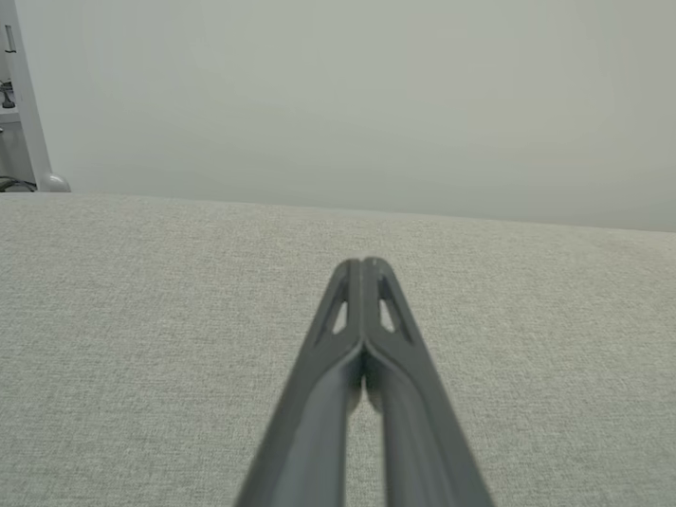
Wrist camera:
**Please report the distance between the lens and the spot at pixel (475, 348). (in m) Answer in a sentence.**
Along the camera's viewing axis, the spot at pixel (475, 348) is 0.306 m out.

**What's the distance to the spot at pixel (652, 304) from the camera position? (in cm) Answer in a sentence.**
In camera coordinates, the spot at pixel (652, 304) has a depth of 37.3 cm.

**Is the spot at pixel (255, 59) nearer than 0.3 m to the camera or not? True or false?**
false

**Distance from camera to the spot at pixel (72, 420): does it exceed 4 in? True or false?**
true

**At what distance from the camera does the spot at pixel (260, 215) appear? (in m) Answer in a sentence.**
The spot at pixel (260, 215) sits 0.446 m from the camera.

